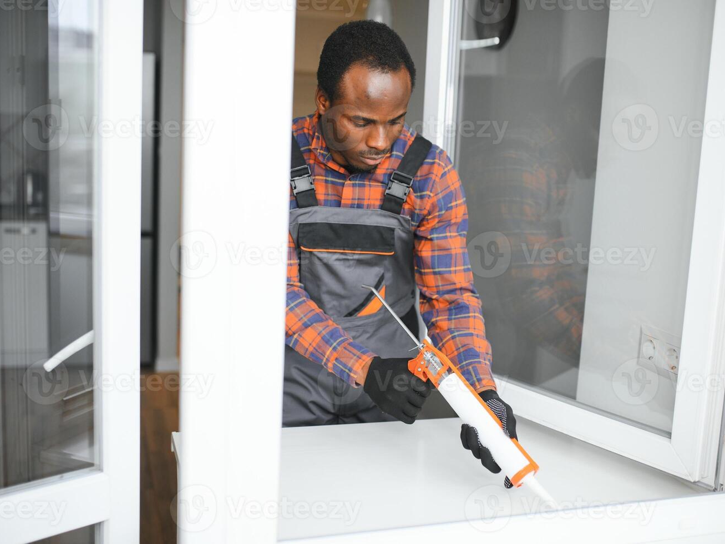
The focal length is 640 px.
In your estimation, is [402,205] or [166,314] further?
[166,314]

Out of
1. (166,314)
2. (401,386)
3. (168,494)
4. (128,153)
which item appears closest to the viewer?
(128,153)

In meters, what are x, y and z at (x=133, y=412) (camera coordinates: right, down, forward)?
(-0.35, 0.22, 0.99)

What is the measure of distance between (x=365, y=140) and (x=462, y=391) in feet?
1.78

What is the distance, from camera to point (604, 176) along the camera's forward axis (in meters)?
1.36

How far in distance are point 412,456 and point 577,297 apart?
55cm

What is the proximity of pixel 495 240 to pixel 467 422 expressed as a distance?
74 cm

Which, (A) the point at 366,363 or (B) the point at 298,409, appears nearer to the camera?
(A) the point at 366,363

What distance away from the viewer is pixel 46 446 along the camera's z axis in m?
0.99

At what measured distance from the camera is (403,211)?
1.42 meters

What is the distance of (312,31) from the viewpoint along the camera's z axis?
217 centimetres

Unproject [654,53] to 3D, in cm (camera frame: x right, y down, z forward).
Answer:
(57, -43, 123)

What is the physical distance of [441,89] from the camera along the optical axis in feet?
5.56

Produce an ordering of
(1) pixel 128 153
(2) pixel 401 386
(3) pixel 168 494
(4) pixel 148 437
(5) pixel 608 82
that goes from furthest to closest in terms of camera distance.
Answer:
(4) pixel 148 437 → (3) pixel 168 494 → (5) pixel 608 82 → (2) pixel 401 386 → (1) pixel 128 153

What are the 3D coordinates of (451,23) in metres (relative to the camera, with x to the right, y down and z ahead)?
(0.23, -0.65, 1.67)

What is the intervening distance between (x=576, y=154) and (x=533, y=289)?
35 centimetres

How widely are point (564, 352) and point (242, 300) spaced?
95 centimetres

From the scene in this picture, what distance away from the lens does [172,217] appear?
4034mm

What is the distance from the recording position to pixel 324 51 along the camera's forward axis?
1.33 m

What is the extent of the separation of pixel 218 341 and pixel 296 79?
1.22 m

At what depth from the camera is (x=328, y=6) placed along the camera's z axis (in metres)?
2.47

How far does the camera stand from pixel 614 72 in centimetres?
133

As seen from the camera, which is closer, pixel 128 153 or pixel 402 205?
pixel 128 153
